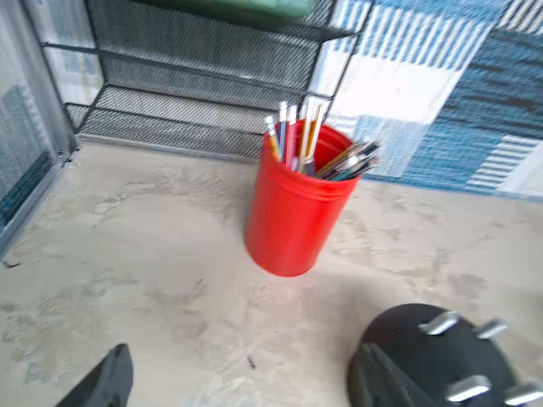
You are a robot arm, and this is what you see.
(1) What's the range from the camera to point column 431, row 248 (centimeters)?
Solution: 44.9 centimeters
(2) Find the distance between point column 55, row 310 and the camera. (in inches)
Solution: 10.5 inches
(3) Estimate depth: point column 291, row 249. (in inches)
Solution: 12.7 inches
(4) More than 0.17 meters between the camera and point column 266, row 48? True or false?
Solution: True
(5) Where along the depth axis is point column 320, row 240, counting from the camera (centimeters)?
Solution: 32.4 centimeters
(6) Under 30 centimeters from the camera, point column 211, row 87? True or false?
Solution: False
